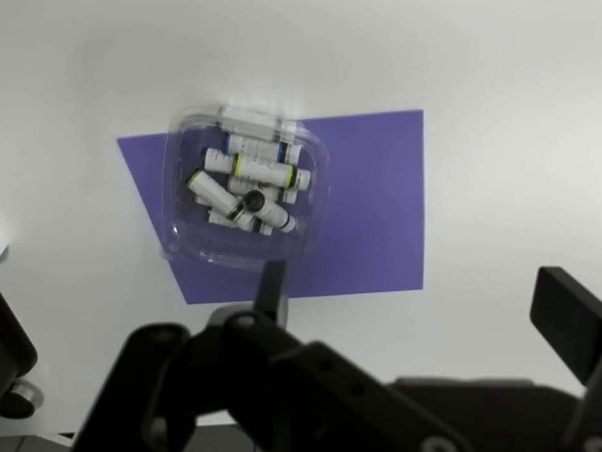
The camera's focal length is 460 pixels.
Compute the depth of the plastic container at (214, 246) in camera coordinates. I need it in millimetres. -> It's 581 millimetres away.
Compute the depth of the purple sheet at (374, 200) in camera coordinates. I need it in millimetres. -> It's 535 millimetres away.
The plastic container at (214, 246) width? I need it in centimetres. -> Maybe 18.3 centimetres.
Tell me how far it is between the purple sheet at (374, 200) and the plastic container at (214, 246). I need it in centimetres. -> Roughly 21.1 centimetres.
